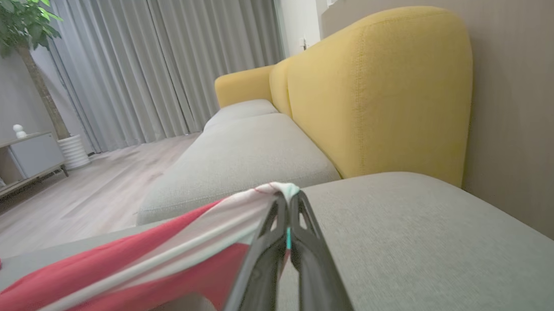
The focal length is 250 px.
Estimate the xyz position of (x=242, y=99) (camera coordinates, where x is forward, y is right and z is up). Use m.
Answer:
(2.854, -0.376, 0.617)

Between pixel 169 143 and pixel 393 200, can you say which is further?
pixel 169 143

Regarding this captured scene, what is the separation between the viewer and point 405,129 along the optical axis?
1.897ft

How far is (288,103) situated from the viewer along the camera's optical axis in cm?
172.3

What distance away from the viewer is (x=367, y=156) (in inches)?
24.07

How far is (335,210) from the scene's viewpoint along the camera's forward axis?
1.239 ft

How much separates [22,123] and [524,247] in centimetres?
381.1

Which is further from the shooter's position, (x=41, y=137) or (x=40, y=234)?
(x=41, y=137)

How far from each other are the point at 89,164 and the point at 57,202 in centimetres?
122.5

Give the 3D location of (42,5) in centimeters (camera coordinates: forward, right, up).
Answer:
(280.6, -255.4, 164.0)

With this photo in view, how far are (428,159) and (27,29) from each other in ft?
11.899

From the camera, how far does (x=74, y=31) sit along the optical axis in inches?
127.83

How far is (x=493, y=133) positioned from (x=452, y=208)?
364 mm

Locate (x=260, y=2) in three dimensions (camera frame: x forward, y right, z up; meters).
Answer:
(3.385, -0.208, 1.962)

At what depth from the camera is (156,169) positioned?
2238 millimetres

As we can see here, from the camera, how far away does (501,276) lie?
0.220 m

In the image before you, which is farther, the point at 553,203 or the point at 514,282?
the point at 553,203

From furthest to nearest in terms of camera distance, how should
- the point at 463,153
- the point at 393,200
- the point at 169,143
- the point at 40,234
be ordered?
1. the point at 169,143
2. the point at 40,234
3. the point at 463,153
4. the point at 393,200

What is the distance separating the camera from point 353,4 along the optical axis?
1203mm

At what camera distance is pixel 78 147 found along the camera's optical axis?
2932 mm

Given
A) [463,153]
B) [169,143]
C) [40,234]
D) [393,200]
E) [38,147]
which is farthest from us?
[169,143]

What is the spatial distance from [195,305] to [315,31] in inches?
76.59

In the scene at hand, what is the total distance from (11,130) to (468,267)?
11.994 ft
